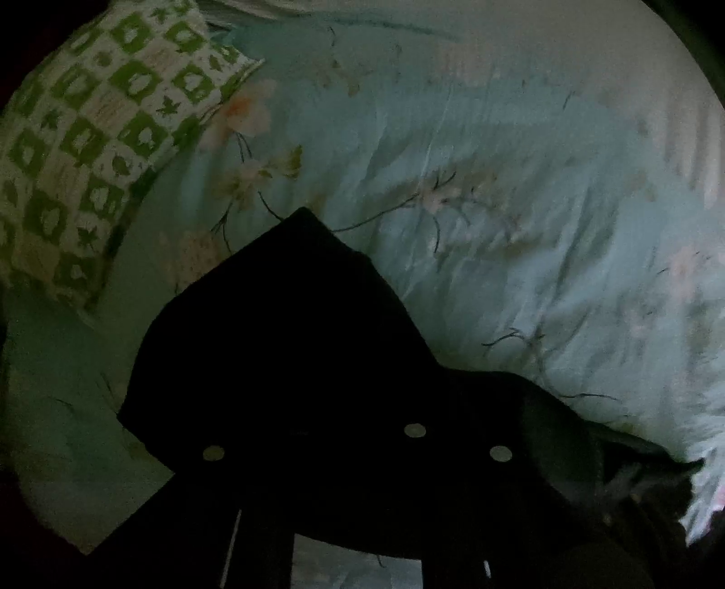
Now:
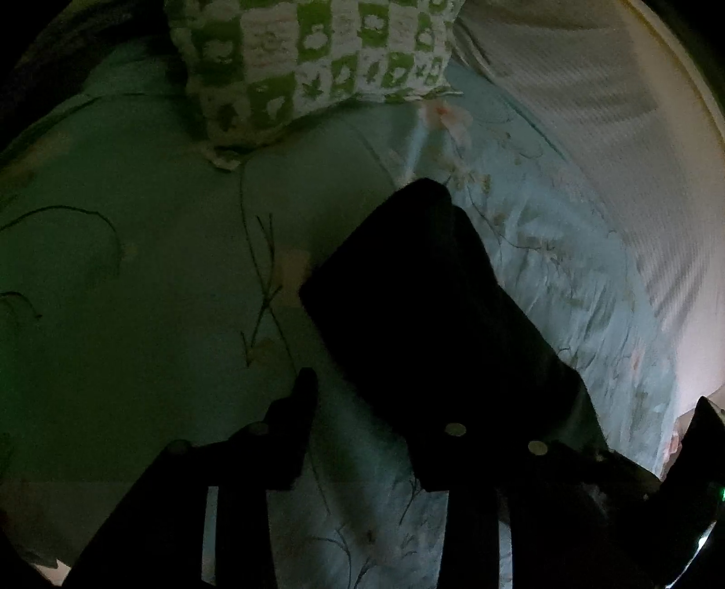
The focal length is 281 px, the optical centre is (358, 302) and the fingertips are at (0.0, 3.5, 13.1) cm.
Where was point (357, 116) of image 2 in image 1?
[148, 198]
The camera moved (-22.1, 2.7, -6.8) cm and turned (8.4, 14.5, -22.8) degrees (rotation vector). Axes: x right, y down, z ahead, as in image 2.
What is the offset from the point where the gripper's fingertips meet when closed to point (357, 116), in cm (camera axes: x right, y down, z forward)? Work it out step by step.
In image 1: (148, 198)
Lens distortion: too large to triangulate
Estimated depth ~ 24.5 cm
Right of the camera ~ -0.1 cm
Down from the camera ~ -19.4 cm
From the fingertips = (right, down, depth) - fingertips = (-0.1, -19.4, 24.5) - (0.0, 3.5, 13.1) = (-0.1, -22.9, 11.4) cm
Is that point where the fingertips would close? no
